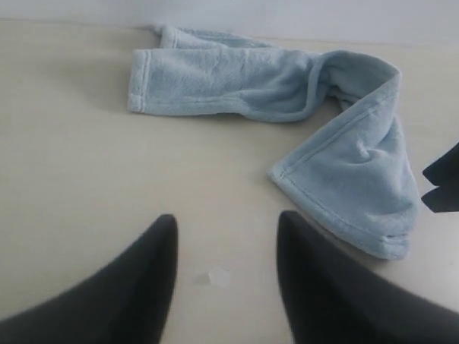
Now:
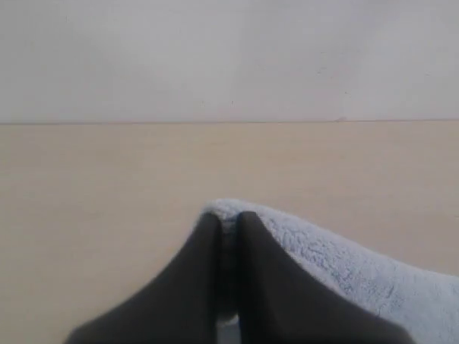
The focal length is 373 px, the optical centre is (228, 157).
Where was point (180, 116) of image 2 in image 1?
[20, 3]
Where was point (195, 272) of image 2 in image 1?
on the gripper
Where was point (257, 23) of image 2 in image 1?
out of view
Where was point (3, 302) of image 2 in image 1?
out of view
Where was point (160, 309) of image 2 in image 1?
on the gripper
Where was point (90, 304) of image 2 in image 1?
out of view
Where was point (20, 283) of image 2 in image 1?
out of view
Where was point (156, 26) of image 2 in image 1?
out of view
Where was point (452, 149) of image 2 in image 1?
hidden
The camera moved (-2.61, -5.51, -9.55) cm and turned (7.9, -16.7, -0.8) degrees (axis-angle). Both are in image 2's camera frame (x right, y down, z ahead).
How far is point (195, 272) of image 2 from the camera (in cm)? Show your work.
Match in image 1: it moves with the camera, so can't triangulate
Estimated depth ≈ 7.9 cm
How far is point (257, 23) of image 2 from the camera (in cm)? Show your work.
Match in image 1: out of view, so can't triangulate
Estimated depth ≈ 54.9 cm
